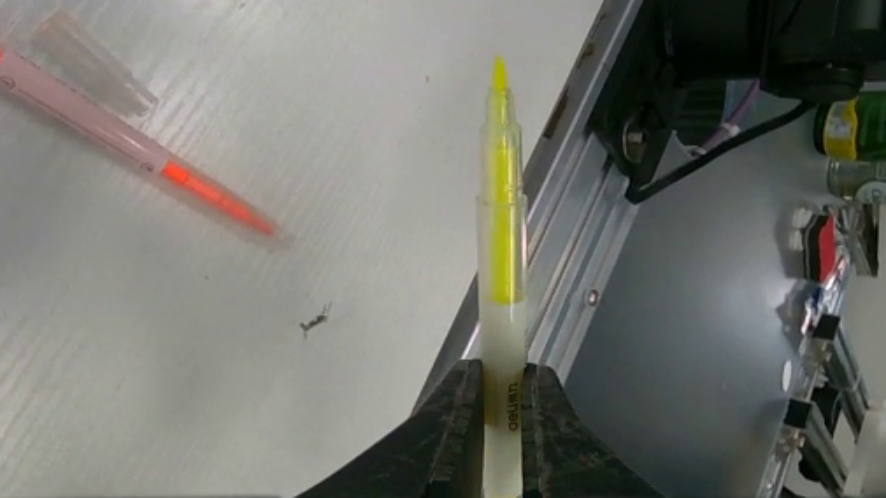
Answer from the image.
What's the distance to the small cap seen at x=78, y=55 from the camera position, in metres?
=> 0.194 metres
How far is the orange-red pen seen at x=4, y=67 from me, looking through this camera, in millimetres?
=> 178 millimetres
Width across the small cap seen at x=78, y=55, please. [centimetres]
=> 1.3 centimetres
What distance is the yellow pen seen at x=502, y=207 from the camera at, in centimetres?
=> 12.9 centimetres
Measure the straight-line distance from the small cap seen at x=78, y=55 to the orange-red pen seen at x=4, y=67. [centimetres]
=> 2.0 centimetres
